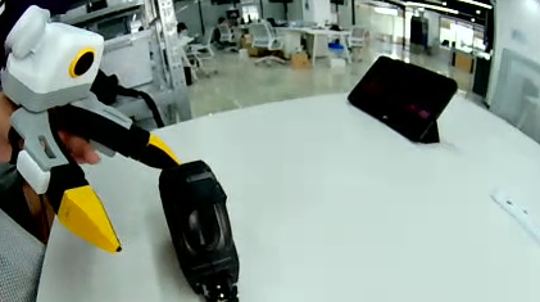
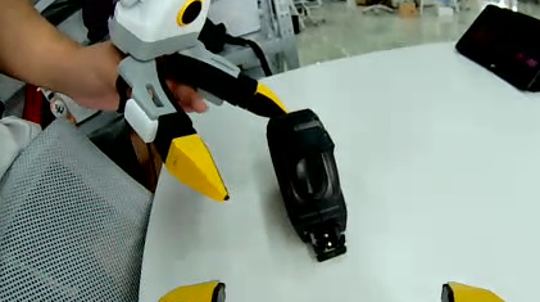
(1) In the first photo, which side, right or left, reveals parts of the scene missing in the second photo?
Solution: right
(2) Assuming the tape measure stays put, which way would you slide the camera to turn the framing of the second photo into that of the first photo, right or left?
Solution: right
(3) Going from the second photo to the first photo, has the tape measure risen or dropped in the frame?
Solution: dropped
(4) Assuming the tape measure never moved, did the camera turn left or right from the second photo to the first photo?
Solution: right
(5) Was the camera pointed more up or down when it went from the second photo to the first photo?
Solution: up
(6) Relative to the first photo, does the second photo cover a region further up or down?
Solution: down
